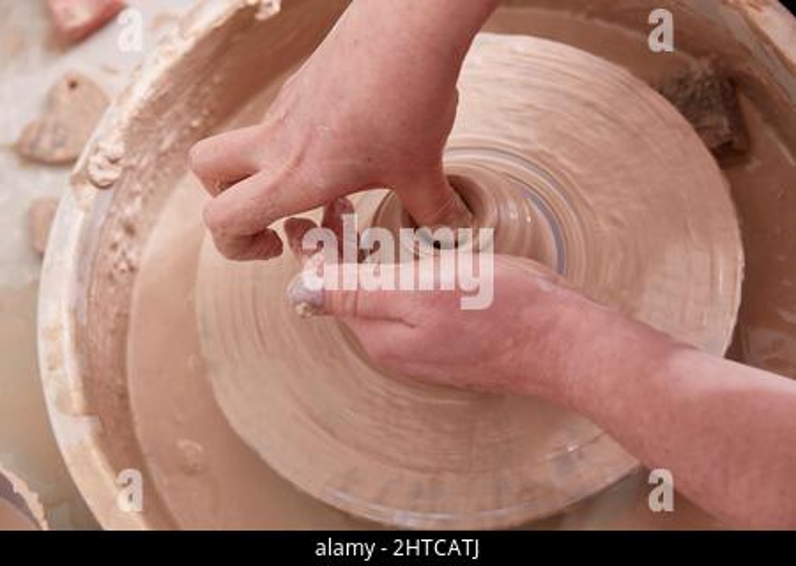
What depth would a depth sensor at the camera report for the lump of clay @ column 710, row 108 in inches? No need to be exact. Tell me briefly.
Around 30 inches.
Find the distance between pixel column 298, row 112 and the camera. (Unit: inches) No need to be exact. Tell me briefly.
24 inches, roughly.
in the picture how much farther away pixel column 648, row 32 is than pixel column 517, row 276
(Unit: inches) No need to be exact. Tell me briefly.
Close to 8 inches.
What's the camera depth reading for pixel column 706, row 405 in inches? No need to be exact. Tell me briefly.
About 22 inches.
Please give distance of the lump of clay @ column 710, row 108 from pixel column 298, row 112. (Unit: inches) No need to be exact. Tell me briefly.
approx 11 inches
